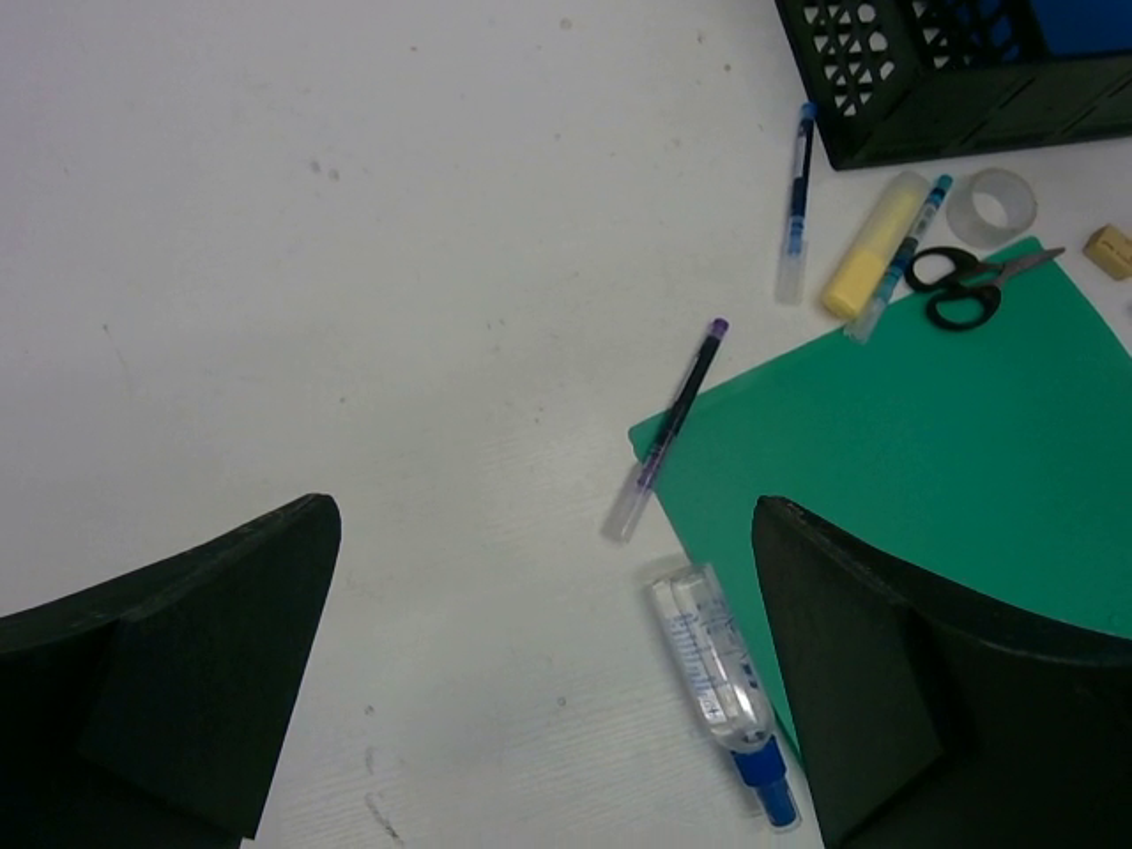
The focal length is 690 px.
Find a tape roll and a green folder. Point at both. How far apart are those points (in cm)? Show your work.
Tape roll: pixel (1000, 184), depth ~ 44.4 cm
Green folder: pixel (968, 451), depth ~ 40.2 cm
Gap across the image ~ 17.8 cm
Depth gap = 44.4 - 40.2 = 4.2 cm
Straight-line distance = sqrt(gap across the image**2 + depth gap**2) = sqrt(17.8**2 + 4.2**2) = 18.3 cm
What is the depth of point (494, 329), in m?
0.378
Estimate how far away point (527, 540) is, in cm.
35.5
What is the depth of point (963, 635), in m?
0.072
